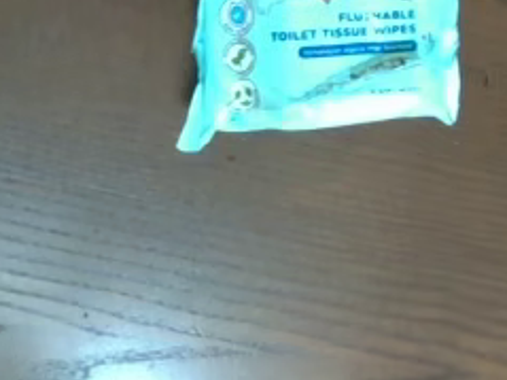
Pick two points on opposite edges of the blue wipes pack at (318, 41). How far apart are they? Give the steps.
Real span ≈ 11.0 cm
Endpoints: (194, 53), (458, 28)
Span in the image = √((458 - 194)² + (53 - 28)²) = 265 px
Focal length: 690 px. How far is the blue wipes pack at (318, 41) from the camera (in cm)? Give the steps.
Depth = focal length × real span / span in the image = 690 × 11.0 / 265 = 28.6 cm
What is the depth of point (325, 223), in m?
0.32
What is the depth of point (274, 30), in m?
0.27
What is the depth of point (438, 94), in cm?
29.4
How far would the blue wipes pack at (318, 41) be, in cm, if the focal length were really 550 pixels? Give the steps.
Depth = focal length × real span / span in the image = 550 × 11.0 / 265 = 22.8 cm
